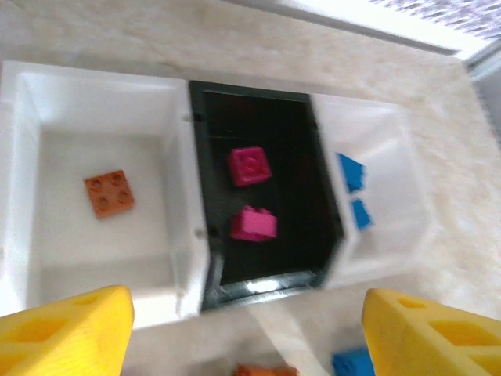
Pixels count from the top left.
**The black bin: how long? [mm] Tell me briefly.**
Estimated 183 mm.

**Tell me the distance between the camera and the black bin. [mm] Tell me briefly.**
Looks like 297 mm.

